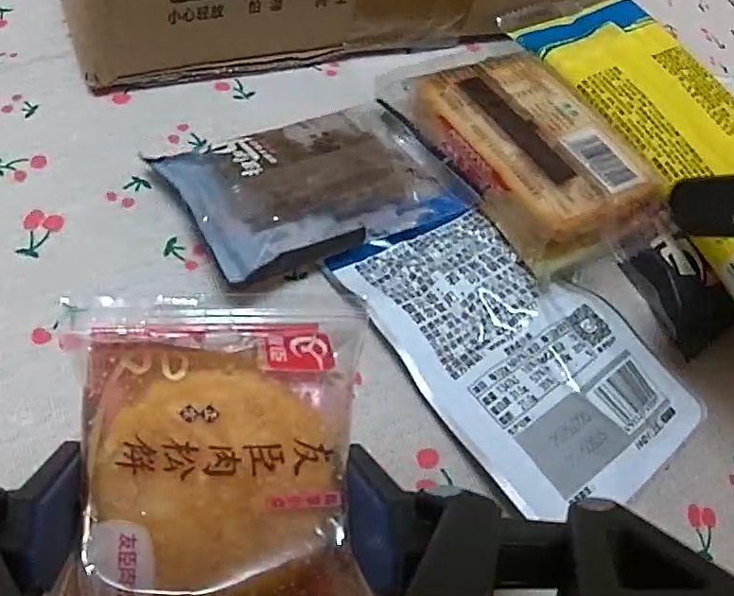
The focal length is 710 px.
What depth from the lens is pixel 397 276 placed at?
204mm

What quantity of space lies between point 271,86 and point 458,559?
20.0 centimetres

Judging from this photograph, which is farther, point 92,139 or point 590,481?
point 92,139

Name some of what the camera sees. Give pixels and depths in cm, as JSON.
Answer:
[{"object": "pastry packet", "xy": [214, 470], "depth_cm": 13.5}]

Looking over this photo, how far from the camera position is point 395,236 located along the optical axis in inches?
8.34

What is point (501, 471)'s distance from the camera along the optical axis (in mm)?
177

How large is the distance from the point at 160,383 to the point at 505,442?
0.298 ft

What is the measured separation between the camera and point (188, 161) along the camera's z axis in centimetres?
19.9

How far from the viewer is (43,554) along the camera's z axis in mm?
96

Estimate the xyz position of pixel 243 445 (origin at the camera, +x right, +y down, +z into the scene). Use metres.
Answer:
(-0.024, 0.030, 0.139)

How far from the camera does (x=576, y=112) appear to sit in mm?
233

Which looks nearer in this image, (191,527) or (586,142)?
(191,527)

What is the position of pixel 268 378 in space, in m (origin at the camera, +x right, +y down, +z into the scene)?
(-0.021, 0.017, 0.150)

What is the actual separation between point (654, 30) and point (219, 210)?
203 mm

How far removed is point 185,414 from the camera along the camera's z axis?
140mm

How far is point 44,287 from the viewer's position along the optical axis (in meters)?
0.179

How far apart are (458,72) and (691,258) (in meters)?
0.102

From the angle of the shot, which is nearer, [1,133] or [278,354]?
[278,354]
